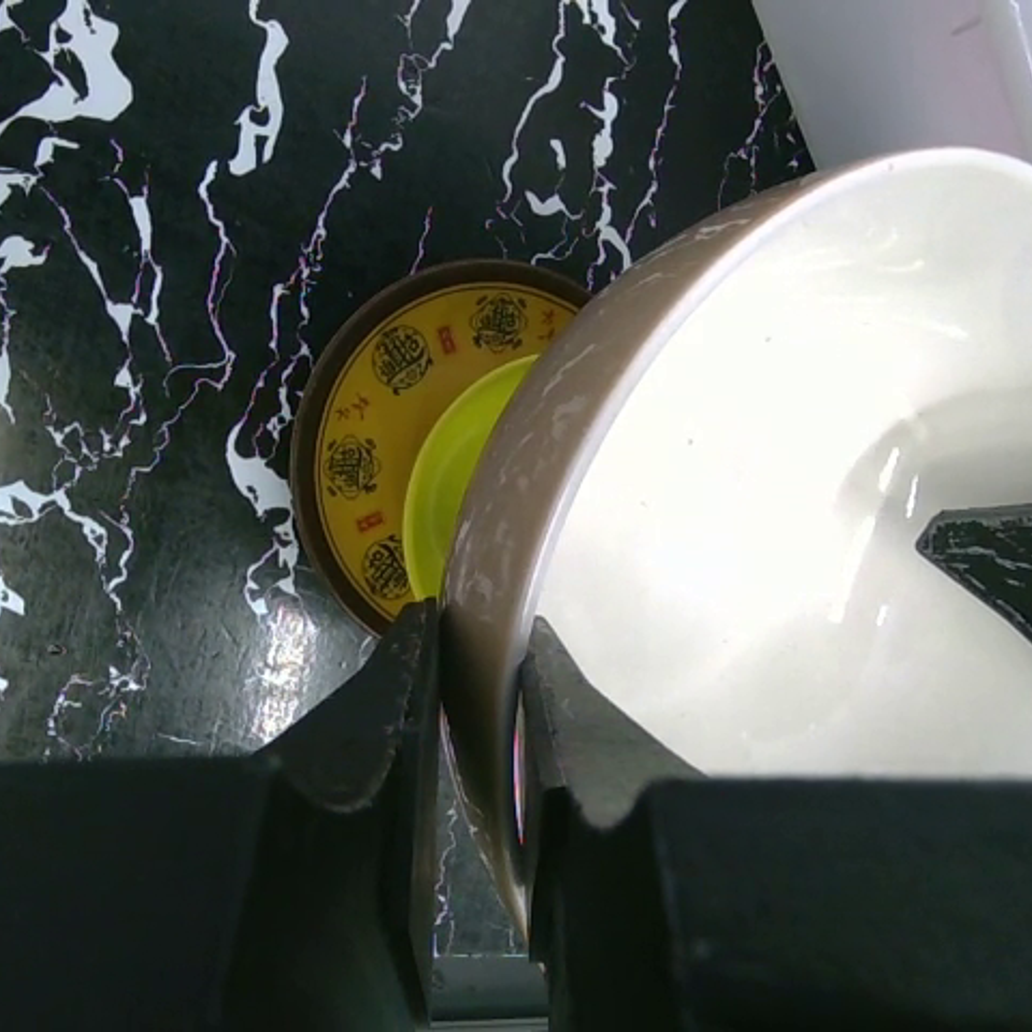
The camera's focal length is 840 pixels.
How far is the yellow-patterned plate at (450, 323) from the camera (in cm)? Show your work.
Actual size ≈ 12.6 cm
Edge pixels: (314, 566), (492, 261)
Size in pixels = sqrt((492 - 314)^2 + (566 - 261)^2) = 353 px
Depth = focal length * actual size / size in pixels = 840 * 12.6 / 353 = 30.0 cm
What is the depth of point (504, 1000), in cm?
36.7
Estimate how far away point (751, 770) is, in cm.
21.6
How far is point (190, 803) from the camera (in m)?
0.034
